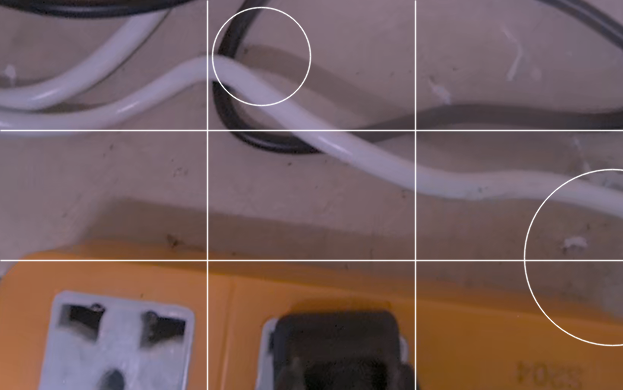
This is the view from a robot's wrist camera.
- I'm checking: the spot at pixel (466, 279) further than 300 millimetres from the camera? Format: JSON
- {"value": false}
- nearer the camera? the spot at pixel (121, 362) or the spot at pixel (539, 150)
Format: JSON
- {"value": "spot at pixel (121, 362)"}
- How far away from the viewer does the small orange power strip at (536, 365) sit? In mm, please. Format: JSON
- {"value_mm": 119}
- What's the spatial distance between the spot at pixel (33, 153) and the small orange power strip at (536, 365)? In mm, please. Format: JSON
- {"value_mm": 143}
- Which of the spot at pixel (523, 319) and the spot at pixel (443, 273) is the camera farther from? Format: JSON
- {"value": "spot at pixel (443, 273)"}
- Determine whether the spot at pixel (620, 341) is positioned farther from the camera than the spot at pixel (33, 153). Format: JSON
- {"value": false}
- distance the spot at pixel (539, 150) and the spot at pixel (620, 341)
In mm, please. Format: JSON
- {"value_mm": 52}
